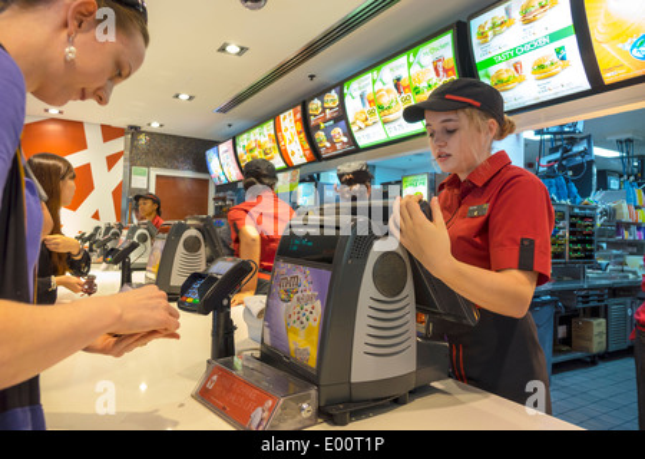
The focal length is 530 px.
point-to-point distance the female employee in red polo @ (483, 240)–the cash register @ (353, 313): 40.1 cm
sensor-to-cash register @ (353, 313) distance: 101.0 cm
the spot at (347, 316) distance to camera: 100.5 cm
